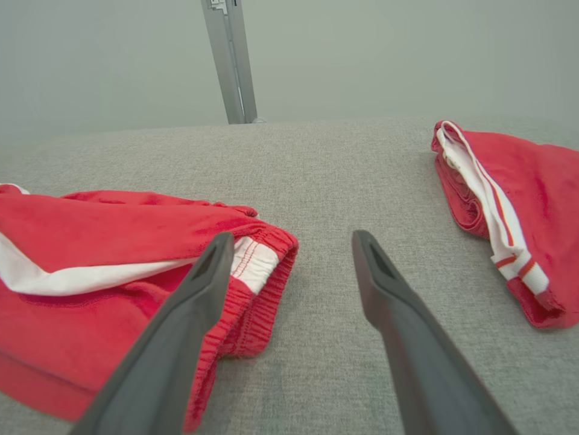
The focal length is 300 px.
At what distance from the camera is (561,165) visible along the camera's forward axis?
8.94 inches

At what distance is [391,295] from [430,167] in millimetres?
233

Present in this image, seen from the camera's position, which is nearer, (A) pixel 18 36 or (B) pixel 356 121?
(B) pixel 356 121

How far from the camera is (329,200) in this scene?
247 mm

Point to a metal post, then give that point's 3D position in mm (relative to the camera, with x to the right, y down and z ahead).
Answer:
[230,61], at (-118, -316, 595)

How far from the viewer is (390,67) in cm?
58.8

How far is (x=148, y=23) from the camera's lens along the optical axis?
1.794ft

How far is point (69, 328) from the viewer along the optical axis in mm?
145

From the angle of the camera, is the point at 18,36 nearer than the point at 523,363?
No

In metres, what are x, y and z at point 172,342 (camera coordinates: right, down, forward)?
(-0.027, 0.029, 0.067)

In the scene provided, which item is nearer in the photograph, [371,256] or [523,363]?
[371,256]

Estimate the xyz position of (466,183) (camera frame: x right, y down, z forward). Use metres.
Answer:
(0.138, -0.026, 0.231)

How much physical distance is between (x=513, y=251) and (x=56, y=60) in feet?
2.710

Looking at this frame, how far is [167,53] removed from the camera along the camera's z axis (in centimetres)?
58.4

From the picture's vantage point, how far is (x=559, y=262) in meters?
0.168

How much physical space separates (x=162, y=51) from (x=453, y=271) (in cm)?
64.6

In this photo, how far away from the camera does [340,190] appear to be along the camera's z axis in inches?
10.11
